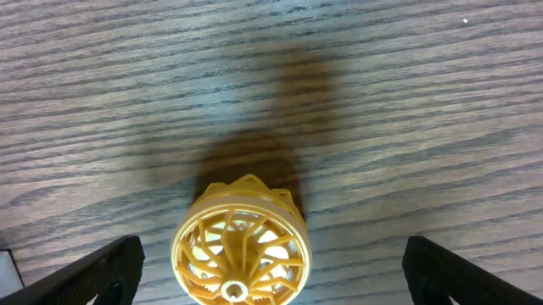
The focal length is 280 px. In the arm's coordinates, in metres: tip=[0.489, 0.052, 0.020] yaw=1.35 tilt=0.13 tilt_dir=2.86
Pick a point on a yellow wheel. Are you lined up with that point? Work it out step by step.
Yellow wheel: pixel (242, 241)
Going straight down, the gripper lands at: (268, 252)
Error right in the picture ≈ -0.009 m
Error up in the picture ≈ 0.005 m
Picture right, in the arm's axes = (cos(yaw), sin(yaw)) = (cos(1.35), sin(1.35)) = (0.219, 0.976)
Picture up, in the arm's axes = (-sin(yaw), cos(yaw)) = (-0.976, 0.219)
Move = error right × picture right + error up × picture up = -0.009 × (0.219, 0.976) + 0.005 × (-0.976, 0.219) = (-0.007, -0.008) m
New position = tip + move = (0.489, 0.052) + (-0.007, -0.008) = (0.482, 0.044) m
Length of the move = √((-0.007)² + (-0.008)²) = 0.011 m
Lined up (within 0.02 m)? 0.011 < 0.02, so yes
